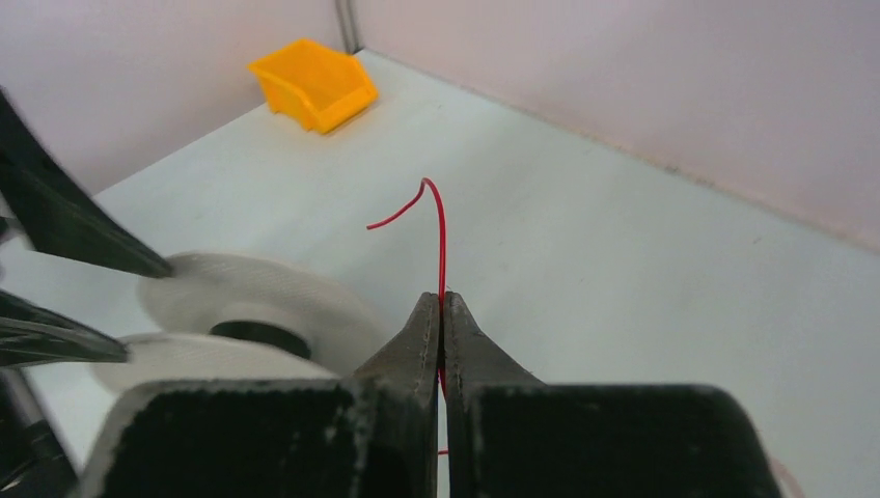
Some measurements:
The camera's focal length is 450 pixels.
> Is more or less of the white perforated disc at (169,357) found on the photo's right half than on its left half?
Less
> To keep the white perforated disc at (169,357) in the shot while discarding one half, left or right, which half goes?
Right
